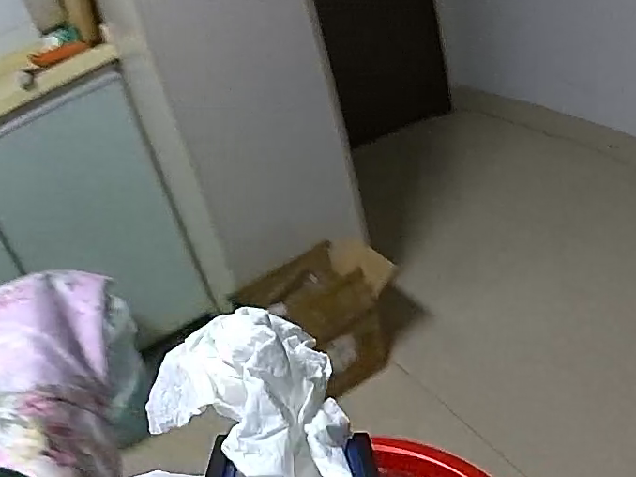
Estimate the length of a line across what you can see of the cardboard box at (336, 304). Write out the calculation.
Real size: about 28.9 cm
Edge pixels: (292, 261), (388, 356)
Size in the image = sqrt((388 - 292)^2 + (356 - 261)^2) = 135 px
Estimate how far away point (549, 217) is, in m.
1.540
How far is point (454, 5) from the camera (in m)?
1.991
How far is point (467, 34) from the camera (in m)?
2.041
